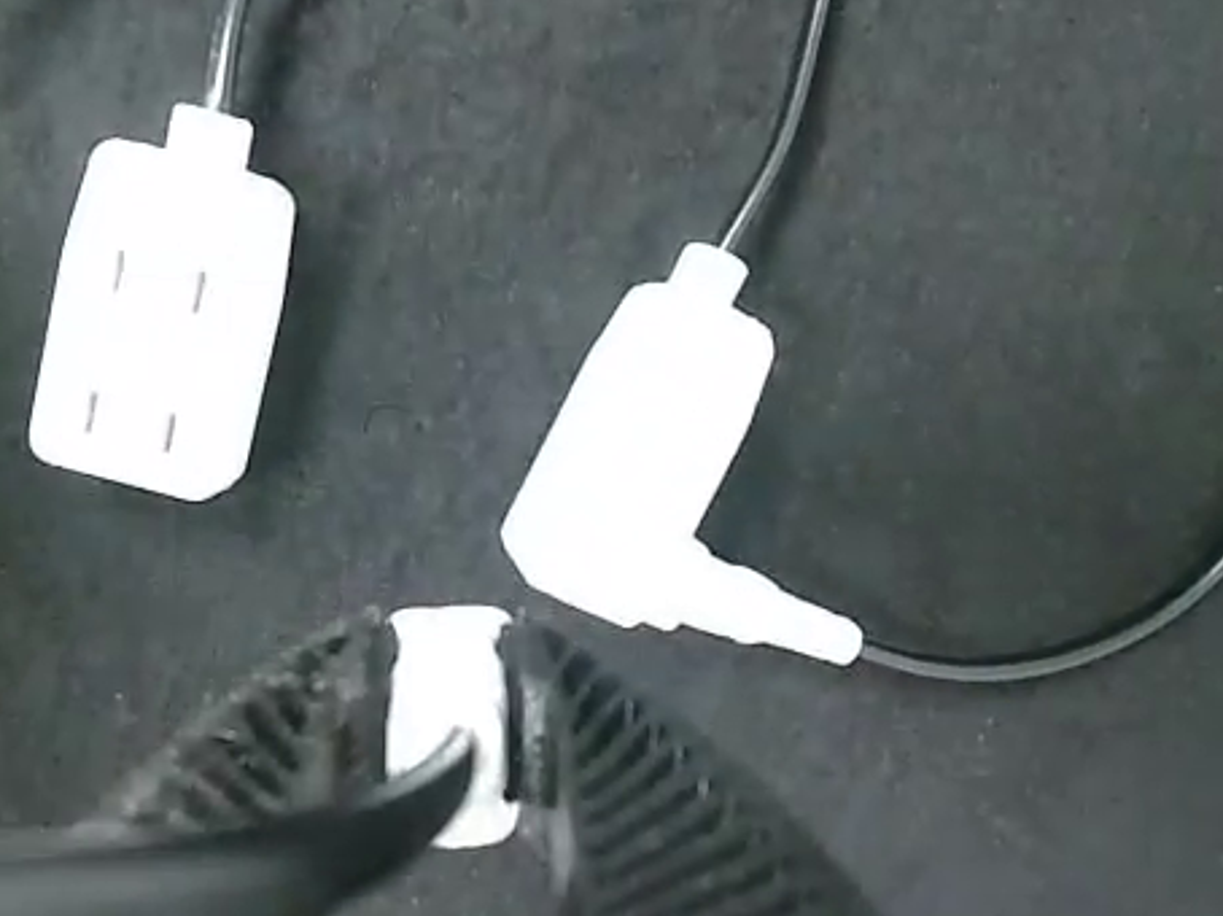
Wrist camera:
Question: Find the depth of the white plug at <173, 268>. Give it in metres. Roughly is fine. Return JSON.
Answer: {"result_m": 0.17}

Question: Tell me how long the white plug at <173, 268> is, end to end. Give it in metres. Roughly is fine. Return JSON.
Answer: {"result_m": 0.05}

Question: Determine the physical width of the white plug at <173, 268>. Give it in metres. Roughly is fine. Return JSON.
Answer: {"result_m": 0.03}

